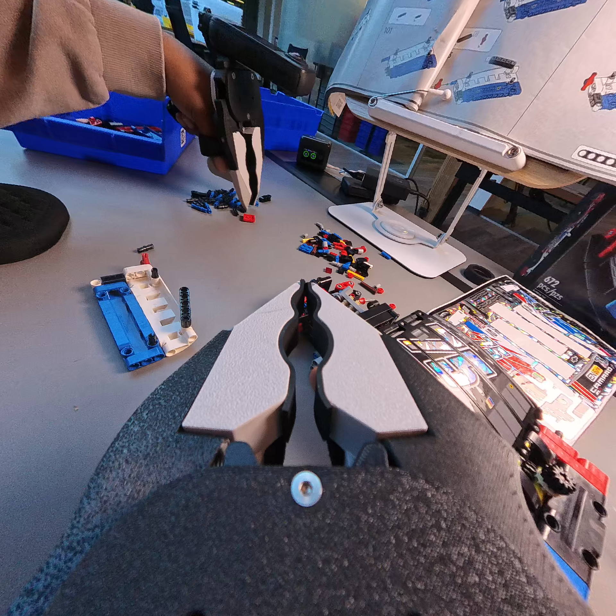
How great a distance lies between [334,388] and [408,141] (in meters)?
6.168

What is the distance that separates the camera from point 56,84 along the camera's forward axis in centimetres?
24.3

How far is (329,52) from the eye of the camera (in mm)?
4330

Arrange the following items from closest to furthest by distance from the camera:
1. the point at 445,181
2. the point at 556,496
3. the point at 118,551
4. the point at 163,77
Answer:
the point at 118,551
the point at 556,496
the point at 163,77
the point at 445,181

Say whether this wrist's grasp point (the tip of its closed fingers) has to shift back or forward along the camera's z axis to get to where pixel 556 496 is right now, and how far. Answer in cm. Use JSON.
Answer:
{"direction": "back", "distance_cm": 2.1}

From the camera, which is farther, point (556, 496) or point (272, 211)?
point (272, 211)

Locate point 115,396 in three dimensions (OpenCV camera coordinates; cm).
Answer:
(-12.4, 5.7, 16.6)

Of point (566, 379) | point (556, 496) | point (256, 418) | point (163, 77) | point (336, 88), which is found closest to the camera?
point (256, 418)

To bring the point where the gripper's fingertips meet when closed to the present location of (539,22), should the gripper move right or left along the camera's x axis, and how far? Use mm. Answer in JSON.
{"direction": "right", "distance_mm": 241}

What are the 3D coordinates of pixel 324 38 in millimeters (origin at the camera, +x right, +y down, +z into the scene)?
(275, -4487, 4296)

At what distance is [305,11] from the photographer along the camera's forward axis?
172.37 inches

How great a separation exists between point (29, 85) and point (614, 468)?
0.604 metres

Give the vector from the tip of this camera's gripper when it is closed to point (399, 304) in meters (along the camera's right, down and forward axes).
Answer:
(0.111, 0.010, 0.160)

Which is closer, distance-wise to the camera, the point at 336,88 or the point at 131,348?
the point at 131,348

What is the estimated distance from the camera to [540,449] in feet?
0.480

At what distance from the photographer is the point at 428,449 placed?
6.0 centimetres

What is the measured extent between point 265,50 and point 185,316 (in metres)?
0.276

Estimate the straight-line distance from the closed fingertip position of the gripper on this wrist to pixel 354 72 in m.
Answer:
0.403

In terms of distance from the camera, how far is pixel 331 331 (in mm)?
97

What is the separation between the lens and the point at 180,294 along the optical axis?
21.2cm

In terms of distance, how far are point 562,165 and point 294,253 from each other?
30.2cm

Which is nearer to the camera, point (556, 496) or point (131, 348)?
point (556, 496)

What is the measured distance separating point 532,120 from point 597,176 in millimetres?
87

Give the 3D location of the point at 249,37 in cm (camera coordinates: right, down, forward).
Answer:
(-5.9, -27.0, 25.8)

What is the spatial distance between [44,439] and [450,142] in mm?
460

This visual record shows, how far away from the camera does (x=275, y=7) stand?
187.39 inches

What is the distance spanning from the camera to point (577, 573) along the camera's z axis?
0.373 feet
